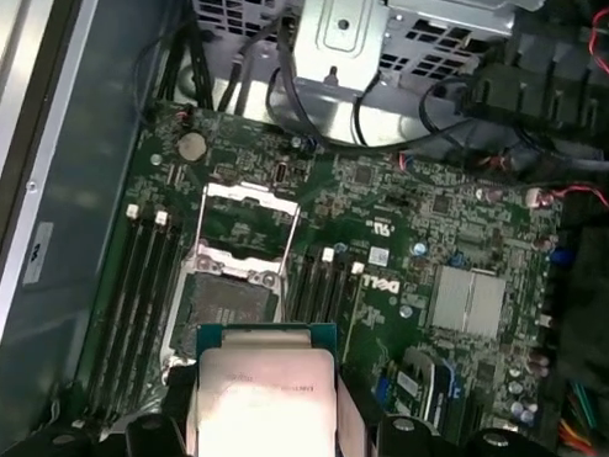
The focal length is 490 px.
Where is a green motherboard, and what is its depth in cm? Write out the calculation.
Location: (420, 258)
Edge pixels: (108, 259), (539, 303)
Size in the image = √((539 − 108)² + (303 − 259)²) = 433 px
Physical size ≈ 30.2 cm
Distance from the camera = focal length × physical size ÷ size in the image = 490 × 30.2 ÷ 433 = 34.2 cm
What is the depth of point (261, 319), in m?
0.336
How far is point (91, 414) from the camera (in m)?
0.328
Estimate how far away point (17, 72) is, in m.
0.386
